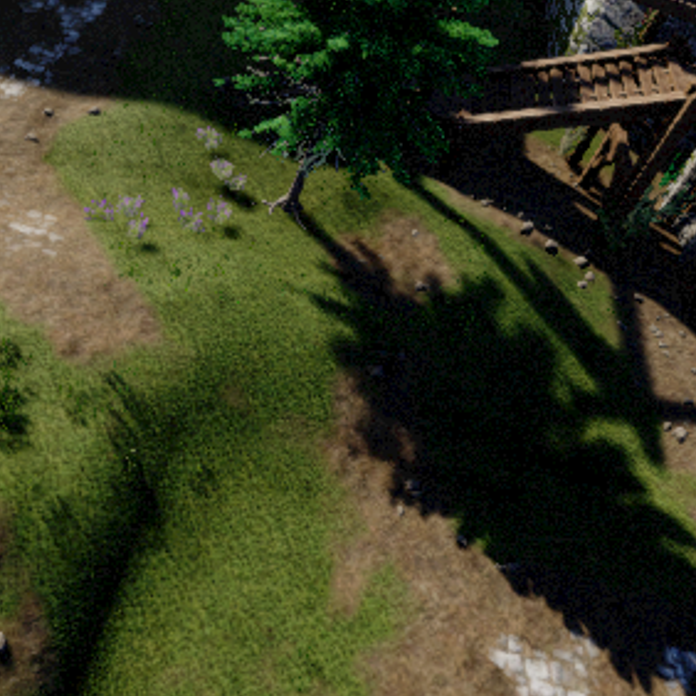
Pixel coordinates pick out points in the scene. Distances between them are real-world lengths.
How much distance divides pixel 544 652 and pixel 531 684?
24.9 inches

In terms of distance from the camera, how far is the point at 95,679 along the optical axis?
12110 millimetres

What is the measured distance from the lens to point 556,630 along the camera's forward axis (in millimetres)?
14772

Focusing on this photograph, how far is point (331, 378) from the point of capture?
16457 millimetres

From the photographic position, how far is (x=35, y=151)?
1866 cm

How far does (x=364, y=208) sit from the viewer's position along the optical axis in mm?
19874

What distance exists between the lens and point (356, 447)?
16062 millimetres

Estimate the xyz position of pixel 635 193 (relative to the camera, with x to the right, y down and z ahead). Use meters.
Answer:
(7.50, -4.15, 20.48)

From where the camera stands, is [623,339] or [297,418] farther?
[623,339]

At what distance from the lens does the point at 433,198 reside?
68.0ft

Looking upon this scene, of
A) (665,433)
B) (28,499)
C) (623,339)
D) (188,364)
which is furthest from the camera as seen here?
(623,339)

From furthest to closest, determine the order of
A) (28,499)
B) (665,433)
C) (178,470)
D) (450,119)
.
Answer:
(450,119), (665,433), (178,470), (28,499)

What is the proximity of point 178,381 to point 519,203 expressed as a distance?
1216 centimetres

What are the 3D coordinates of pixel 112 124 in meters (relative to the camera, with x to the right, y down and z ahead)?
(-6.05, -5.80, 19.49)

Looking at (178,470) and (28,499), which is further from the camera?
(178,470)

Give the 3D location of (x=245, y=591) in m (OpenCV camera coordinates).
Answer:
(-1.73, 3.93, 13.81)

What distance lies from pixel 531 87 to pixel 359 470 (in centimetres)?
1291

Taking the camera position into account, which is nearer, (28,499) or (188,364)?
(28,499)

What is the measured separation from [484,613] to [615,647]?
95.1 inches

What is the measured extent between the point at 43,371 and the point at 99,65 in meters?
10.4

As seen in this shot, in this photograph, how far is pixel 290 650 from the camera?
44.1 ft

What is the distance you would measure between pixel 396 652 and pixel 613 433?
7463mm

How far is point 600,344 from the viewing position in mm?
19567
